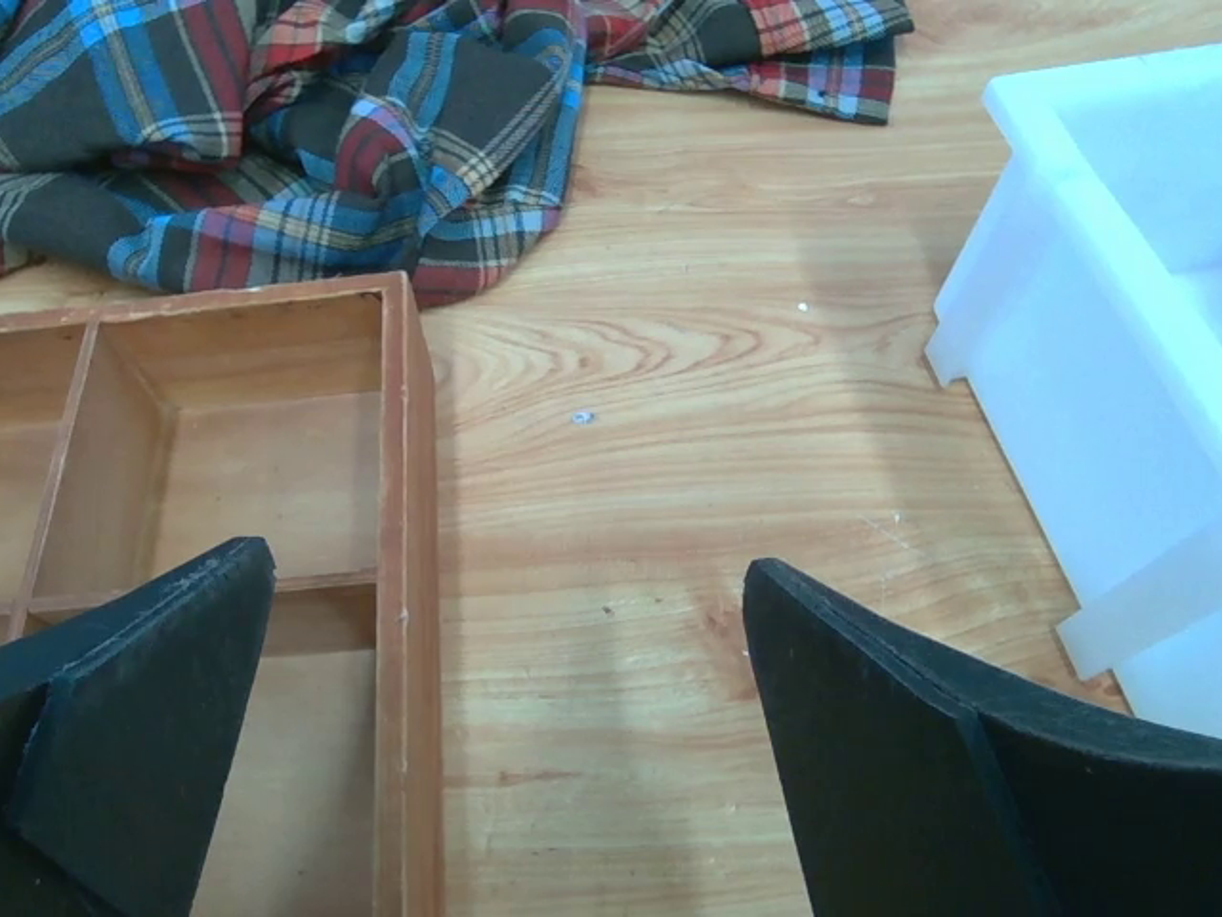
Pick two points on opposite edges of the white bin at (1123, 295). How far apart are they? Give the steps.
Real size: about 14.9 cm
Edges: (1116, 60), (1116, 673)
Apparent size = 673 - 60 = 613 px
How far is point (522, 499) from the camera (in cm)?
24.2
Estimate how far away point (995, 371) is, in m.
0.230
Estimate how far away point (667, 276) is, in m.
0.280
